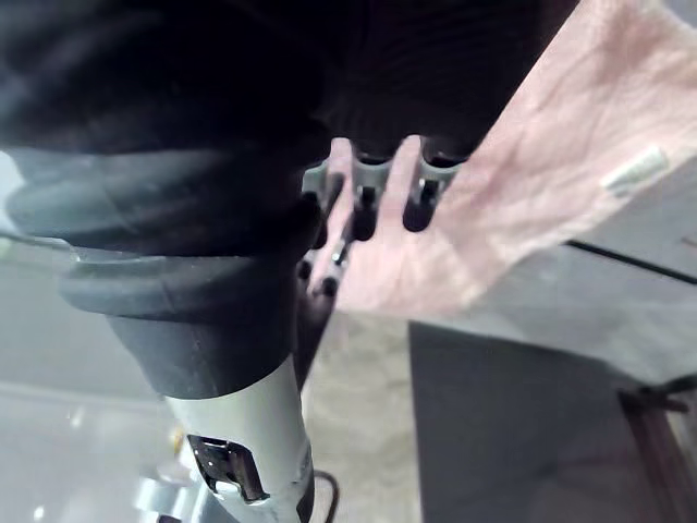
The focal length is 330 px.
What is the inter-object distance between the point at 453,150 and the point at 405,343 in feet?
1.526

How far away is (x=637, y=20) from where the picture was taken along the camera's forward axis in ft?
0.636

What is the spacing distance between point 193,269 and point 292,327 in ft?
0.104

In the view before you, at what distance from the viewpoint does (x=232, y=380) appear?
0.078 meters

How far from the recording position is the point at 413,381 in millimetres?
506

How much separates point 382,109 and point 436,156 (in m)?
0.042

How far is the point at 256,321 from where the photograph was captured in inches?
2.79

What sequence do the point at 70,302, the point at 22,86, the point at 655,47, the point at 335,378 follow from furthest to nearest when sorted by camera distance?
the point at 335,378, the point at 655,47, the point at 70,302, the point at 22,86

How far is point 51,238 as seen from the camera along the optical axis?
0.054m

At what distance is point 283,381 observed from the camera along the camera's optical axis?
0.298ft

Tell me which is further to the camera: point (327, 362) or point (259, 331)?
point (327, 362)

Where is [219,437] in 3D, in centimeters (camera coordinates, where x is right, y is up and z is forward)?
(-3.2, -4.4, 8.9)

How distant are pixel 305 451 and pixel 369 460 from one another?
14.21 inches

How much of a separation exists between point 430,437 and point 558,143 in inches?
15.54

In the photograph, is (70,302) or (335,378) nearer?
(70,302)

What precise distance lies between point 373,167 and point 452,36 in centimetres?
7.1

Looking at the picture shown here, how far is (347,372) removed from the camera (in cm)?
48.7

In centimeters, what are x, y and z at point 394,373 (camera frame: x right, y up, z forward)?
(8.6, -15.0, 50.5)

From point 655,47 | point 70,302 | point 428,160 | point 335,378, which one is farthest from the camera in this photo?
point 335,378

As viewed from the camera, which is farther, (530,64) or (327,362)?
(327,362)

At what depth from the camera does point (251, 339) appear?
0.073m

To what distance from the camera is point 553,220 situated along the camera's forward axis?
13.25 inches

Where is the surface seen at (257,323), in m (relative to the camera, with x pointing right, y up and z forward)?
(-0.017, -0.010, 0.071)
